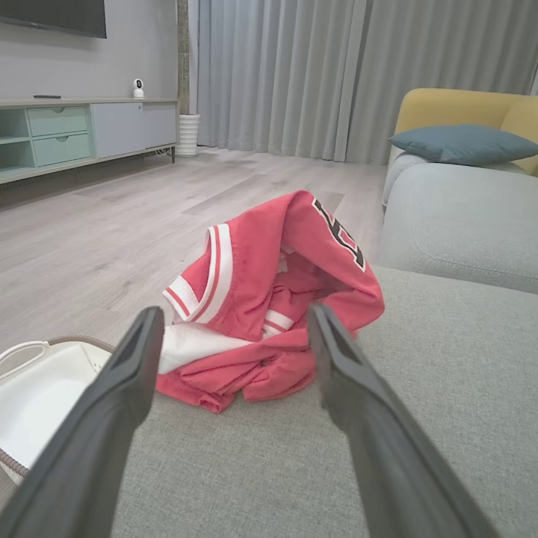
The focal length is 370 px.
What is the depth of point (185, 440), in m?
0.26
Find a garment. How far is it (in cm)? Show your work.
Pixel: (271, 298)
Edges: (165, 394), (343, 226)
Apparent size = √((343 − 165)² + (394 − 226)²) = 245 px
True size ≈ 19.3 cm
Distance from the camera = focal length × true size / apparent size = 370 × 19.3 / 245 = 29.1 cm
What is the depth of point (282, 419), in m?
0.27
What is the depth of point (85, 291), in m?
1.16
